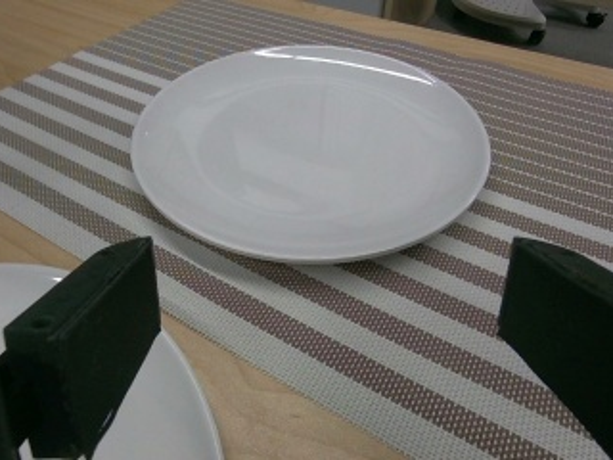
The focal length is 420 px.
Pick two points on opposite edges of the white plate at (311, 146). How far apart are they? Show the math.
True span ≈ 19.2 cm
Edges: (131, 154), (489, 154)
Span in pixels = 489 - 131 = 358 px
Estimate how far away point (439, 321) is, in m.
0.18
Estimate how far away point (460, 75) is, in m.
0.32
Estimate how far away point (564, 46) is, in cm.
161.1
